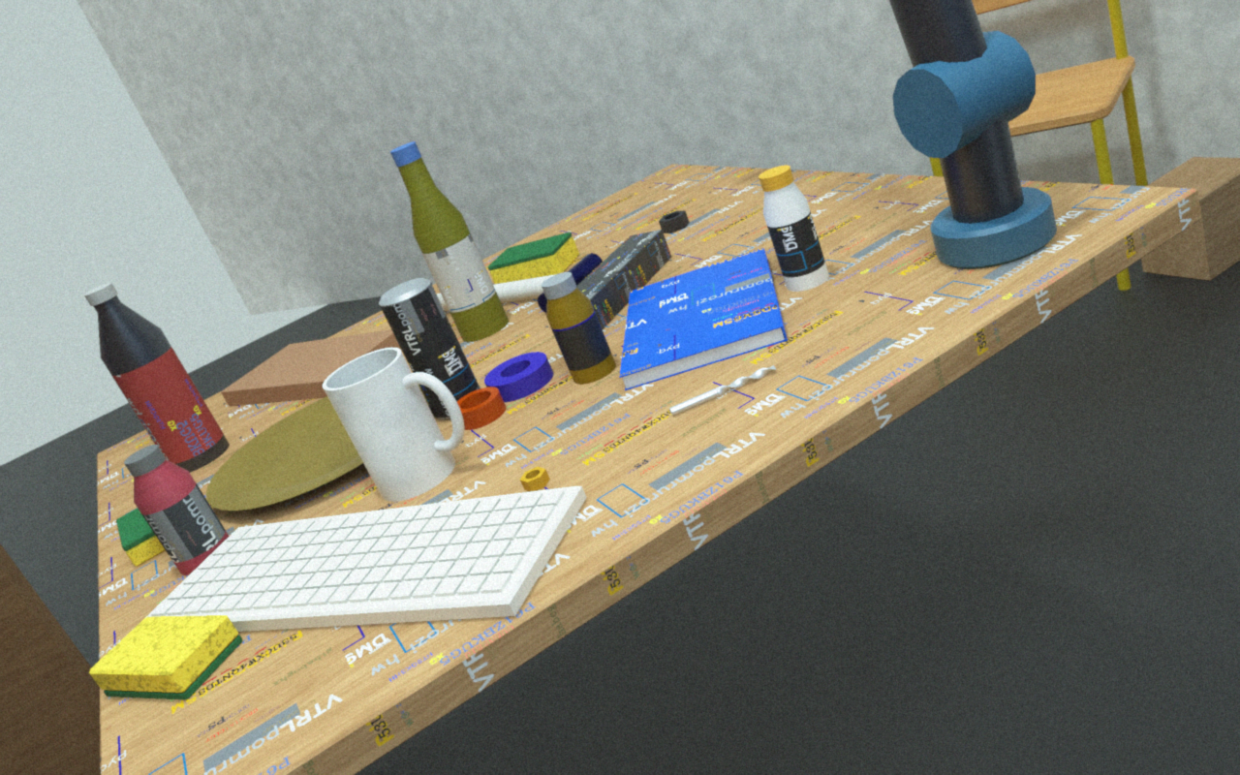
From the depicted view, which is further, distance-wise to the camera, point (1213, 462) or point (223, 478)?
point (1213, 462)

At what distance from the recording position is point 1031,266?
0.836m

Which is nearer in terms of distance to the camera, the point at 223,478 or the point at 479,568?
the point at 479,568

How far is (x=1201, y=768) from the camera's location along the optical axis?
130.4cm

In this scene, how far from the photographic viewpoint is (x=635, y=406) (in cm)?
87.1

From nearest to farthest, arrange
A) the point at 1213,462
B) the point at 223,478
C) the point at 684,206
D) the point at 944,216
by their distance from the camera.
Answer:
the point at 944,216, the point at 223,478, the point at 684,206, the point at 1213,462

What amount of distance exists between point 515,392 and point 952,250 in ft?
1.375

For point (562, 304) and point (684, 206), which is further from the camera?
point (684, 206)

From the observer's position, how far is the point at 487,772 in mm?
1771

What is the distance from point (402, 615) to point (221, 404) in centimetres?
75.8

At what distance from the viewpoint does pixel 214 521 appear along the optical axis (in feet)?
2.943

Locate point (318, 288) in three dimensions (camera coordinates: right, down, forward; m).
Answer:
(-1.592, -0.524, 5.348)

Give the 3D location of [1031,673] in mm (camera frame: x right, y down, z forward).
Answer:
(624, 434, 1537)

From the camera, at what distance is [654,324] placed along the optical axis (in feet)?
3.236

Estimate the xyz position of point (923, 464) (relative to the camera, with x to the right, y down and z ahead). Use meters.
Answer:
(0.636, 0.161, 2.123)

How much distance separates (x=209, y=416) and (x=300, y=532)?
0.371 m

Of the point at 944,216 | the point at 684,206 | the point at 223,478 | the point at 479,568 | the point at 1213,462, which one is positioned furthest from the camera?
the point at 1213,462

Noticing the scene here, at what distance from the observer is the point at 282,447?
1085 mm

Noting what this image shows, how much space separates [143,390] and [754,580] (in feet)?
4.055

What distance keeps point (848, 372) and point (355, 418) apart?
40.2 cm

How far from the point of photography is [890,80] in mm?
3201

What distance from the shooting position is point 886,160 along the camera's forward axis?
3347mm

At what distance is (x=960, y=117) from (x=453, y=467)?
511 millimetres
